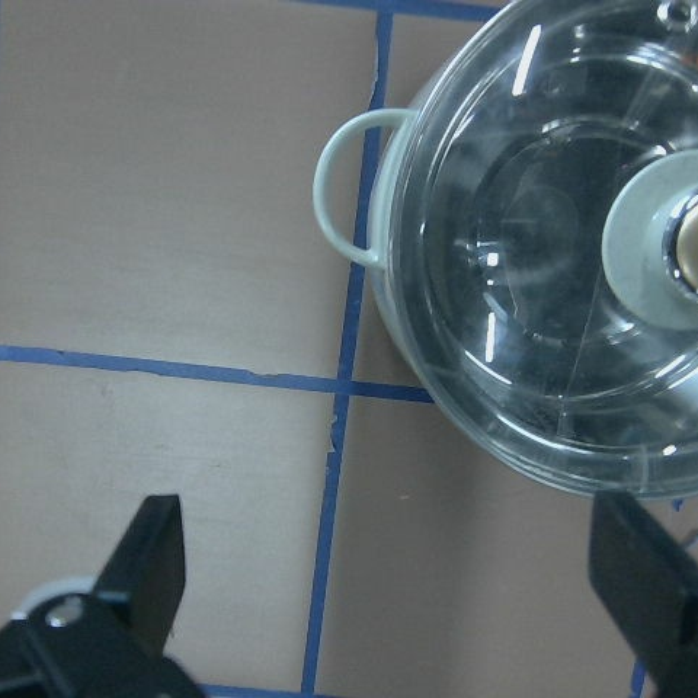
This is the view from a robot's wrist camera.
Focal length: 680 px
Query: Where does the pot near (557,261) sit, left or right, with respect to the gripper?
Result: Hmm, right.
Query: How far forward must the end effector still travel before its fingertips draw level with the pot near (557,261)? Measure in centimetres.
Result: 23.9 centimetres along the approach axis.
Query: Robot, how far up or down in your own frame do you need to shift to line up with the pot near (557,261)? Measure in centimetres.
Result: About 3.9 centimetres up.
